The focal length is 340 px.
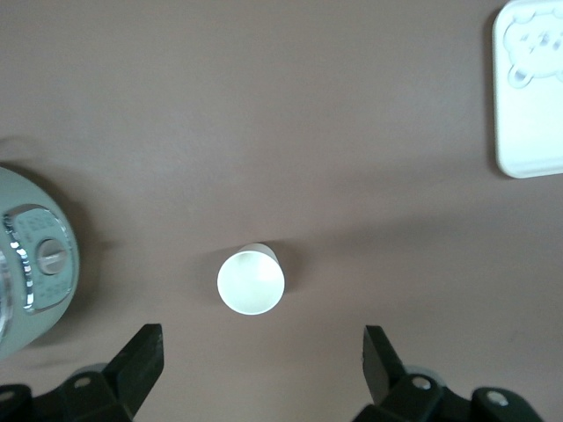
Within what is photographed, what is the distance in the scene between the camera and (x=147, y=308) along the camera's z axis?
1.574 ft

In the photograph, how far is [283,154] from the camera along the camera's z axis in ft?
1.479

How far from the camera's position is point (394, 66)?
436 millimetres

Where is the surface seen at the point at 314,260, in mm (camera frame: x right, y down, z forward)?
(42, 63, 473)

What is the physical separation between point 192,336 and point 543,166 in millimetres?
536

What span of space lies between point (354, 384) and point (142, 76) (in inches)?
20.46

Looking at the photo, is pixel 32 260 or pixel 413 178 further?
pixel 413 178

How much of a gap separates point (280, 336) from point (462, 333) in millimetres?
265

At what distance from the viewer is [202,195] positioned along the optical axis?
457 mm

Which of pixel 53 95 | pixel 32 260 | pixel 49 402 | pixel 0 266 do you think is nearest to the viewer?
pixel 49 402

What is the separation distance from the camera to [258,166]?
1.485 feet

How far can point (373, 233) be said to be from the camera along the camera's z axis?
18.44 inches

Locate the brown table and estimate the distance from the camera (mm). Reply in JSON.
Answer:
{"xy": [263, 105], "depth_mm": 441}

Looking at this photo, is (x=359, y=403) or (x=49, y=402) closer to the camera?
(x=49, y=402)

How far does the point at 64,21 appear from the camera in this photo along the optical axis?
423mm

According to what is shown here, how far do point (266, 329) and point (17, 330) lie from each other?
0.956ft

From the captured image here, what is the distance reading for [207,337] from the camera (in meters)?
0.488

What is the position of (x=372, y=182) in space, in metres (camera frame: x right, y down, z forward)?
(0.118, -0.044, 0.458)
